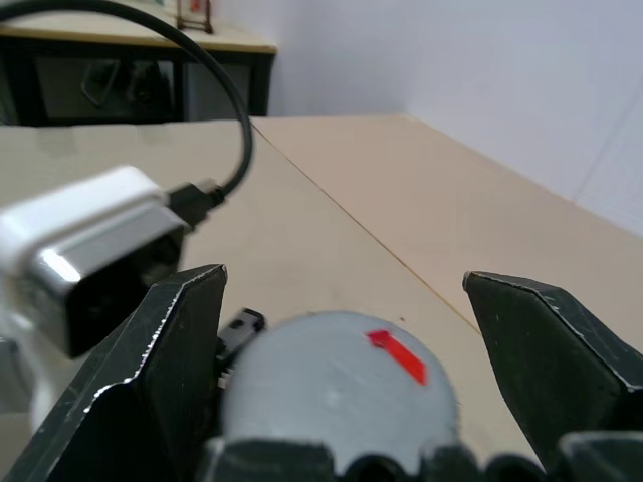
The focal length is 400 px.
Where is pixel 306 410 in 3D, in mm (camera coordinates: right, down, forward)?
(-2, 35, 81)

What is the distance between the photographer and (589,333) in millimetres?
65

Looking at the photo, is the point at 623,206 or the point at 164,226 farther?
the point at 623,206

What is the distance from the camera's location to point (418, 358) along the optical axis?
3.70 inches

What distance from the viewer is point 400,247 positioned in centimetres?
44.1

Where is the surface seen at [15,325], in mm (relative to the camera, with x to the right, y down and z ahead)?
(-89, 25, 116)

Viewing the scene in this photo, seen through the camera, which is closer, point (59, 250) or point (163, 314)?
point (163, 314)

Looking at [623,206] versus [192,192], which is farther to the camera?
[623,206]

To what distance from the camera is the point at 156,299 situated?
0.07 m

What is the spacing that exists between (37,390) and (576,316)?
6.37 inches

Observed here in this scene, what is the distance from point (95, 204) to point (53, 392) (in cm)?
6.8

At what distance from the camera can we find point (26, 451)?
0.171 feet

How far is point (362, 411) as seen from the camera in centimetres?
8.1

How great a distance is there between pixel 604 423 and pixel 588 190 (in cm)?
67.0

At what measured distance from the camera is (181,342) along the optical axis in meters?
0.07

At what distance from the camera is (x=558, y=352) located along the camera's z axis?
6.8 cm

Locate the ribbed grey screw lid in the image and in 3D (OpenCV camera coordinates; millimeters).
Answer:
(338, 397), at (5, 33, 84)

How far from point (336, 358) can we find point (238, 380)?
0.074 feet
